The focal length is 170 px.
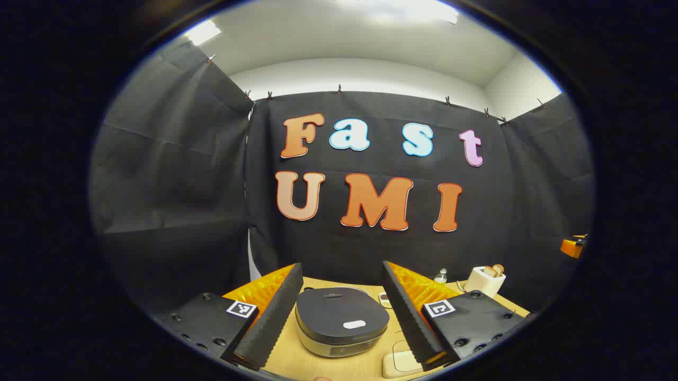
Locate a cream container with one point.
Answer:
(402,362)

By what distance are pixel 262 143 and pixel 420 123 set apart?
3.498ft

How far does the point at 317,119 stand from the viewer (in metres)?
1.00

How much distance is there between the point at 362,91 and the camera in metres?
0.99

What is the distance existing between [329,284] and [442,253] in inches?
27.46

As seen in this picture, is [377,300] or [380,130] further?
[380,130]

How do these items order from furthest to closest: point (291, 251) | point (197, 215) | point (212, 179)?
point (291, 251), point (212, 179), point (197, 215)

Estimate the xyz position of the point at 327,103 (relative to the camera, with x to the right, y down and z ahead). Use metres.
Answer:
(-0.081, -0.694, 1.001)

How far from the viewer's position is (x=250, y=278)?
1.01 m

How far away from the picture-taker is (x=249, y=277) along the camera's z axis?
0.99m

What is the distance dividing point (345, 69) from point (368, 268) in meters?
1.66

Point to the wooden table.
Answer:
(296, 362)

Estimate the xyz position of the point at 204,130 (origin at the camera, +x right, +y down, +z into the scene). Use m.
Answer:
(-0.721, -0.386, 0.629)

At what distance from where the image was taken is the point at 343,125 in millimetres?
972

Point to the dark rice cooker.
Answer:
(341, 327)

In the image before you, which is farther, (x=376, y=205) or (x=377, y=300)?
(x=376, y=205)

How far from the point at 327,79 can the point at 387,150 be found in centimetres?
83.0

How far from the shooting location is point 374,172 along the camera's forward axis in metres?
0.92

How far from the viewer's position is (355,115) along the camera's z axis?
0.97 metres

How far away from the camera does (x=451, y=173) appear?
0.85 meters
